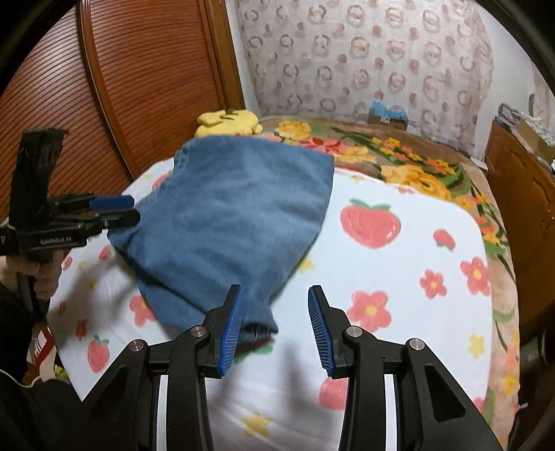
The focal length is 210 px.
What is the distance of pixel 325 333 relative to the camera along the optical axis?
80 mm

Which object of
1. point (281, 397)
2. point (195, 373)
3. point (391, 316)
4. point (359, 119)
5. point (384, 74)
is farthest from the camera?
point (359, 119)

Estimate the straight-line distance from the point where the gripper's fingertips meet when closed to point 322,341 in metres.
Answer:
0.052

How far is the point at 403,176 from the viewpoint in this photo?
2.348ft

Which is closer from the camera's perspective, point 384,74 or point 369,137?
point 369,137

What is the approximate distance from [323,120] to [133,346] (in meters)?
1.387

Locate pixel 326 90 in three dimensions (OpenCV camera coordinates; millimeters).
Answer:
(413, -1198, 1457)

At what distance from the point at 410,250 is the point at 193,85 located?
1109 millimetres

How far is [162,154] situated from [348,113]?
1469 millimetres

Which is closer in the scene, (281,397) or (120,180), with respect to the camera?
(281,397)

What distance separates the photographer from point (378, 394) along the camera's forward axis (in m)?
0.046

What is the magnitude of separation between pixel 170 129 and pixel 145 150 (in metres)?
0.159

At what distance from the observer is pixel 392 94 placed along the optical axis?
1.228m

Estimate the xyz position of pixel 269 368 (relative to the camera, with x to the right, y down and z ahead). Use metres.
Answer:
(-0.005, 0.108, 0.152)

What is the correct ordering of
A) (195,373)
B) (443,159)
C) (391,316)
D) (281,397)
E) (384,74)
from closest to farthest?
(195,373), (281,397), (391,316), (443,159), (384,74)

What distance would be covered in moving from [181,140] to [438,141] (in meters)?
1.821

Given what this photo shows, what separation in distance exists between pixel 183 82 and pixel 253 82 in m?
1.199

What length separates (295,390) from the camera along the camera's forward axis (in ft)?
0.455

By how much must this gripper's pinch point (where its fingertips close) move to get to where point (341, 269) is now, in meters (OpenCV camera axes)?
(0.063, -0.003, 0.077)

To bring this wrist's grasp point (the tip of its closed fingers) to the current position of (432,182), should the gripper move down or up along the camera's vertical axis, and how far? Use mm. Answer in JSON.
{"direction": "up", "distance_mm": 247}

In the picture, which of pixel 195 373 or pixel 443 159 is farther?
pixel 443 159

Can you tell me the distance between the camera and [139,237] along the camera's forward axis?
197 millimetres

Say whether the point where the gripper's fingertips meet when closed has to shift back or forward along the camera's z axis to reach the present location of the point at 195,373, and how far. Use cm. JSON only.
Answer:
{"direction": "back", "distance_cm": 7.3}

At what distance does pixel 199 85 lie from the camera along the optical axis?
33.11 inches

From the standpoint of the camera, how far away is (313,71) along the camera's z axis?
1378 mm

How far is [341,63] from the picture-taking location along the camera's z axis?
4.019 ft

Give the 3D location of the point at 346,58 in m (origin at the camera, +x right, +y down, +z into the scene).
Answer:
(0.535, -1.360, 1.175)
